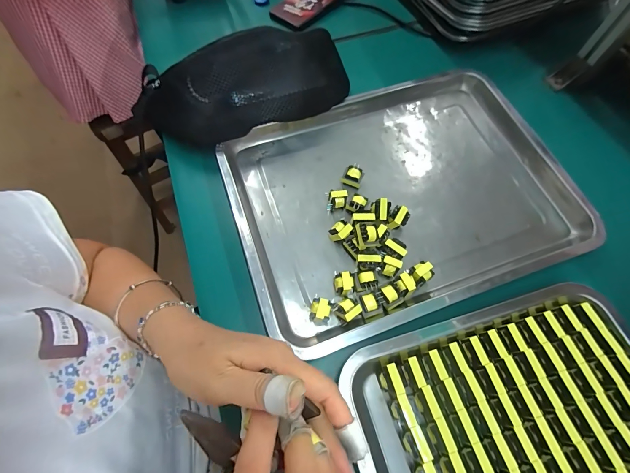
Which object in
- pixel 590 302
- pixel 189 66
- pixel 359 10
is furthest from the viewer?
pixel 359 10

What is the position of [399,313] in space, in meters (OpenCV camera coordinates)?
(0.080, 0.073, 0.283)

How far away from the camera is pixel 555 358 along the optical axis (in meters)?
0.268

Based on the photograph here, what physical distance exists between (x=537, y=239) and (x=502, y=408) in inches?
7.72

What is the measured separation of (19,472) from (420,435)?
256 mm

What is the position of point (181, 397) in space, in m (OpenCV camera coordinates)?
(-0.128, 0.153, 0.284)

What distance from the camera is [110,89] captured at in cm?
66.9

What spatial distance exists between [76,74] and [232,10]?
0.375 meters

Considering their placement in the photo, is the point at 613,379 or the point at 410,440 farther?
the point at 613,379

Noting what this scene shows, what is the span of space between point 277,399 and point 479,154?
0.400 m

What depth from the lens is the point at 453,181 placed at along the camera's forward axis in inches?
15.28

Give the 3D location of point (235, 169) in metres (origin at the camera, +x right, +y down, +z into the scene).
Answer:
(-0.098, -0.083, 0.368)

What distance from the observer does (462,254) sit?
13.28 inches

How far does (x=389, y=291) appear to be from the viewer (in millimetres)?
296

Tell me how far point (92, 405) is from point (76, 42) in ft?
2.371

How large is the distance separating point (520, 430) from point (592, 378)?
0.085 meters

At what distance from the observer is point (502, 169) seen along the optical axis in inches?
15.63

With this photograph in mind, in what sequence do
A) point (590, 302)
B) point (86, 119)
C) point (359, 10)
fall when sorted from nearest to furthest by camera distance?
point (590, 302), point (359, 10), point (86, 119)

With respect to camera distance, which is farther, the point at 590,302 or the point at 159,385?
the point at 590,302

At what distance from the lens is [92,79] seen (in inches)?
25.50

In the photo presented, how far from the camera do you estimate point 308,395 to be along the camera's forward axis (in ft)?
0.620

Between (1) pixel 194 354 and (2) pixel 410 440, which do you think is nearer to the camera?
(1) pixel 194 354

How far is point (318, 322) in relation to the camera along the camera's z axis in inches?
11.65
